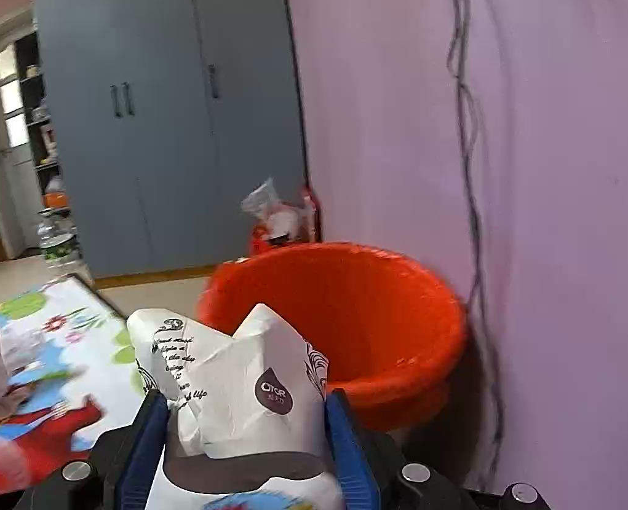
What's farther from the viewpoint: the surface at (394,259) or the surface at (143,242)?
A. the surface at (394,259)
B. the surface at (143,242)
B
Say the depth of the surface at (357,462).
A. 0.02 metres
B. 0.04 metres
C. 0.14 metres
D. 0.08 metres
D
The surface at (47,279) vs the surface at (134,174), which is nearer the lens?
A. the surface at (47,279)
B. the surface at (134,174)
B
